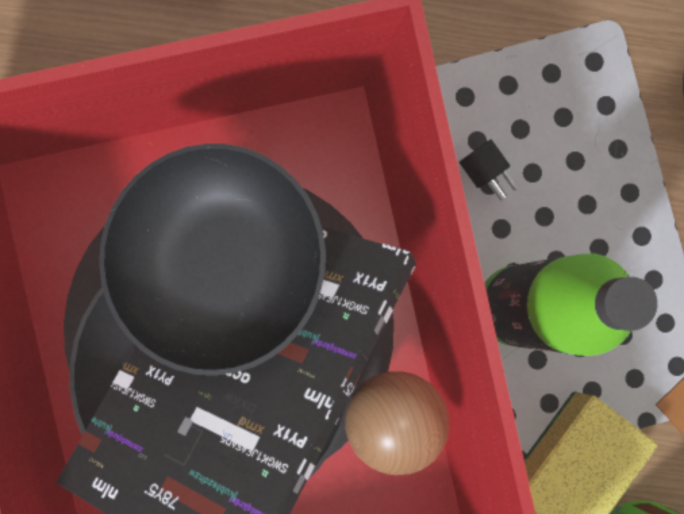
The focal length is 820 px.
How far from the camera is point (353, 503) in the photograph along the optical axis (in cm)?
62.0

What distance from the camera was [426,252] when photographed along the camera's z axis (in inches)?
22.00

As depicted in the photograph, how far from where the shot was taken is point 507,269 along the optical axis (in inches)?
24.37

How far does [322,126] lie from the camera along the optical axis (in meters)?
0.636

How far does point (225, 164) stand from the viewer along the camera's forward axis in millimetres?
481

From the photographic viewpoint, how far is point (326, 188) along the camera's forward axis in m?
0.633

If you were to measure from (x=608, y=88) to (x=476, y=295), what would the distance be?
282 mm

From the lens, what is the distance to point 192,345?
48.0 centimetres

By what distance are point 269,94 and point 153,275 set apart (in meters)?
0.175

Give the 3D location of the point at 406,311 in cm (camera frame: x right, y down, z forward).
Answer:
(4.9, 4.2, 63.5)

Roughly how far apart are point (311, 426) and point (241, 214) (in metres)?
0.138

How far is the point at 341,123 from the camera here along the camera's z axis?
2.093 feet

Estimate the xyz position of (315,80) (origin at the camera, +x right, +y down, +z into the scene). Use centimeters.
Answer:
(-1.9, -12.5, 58.9)
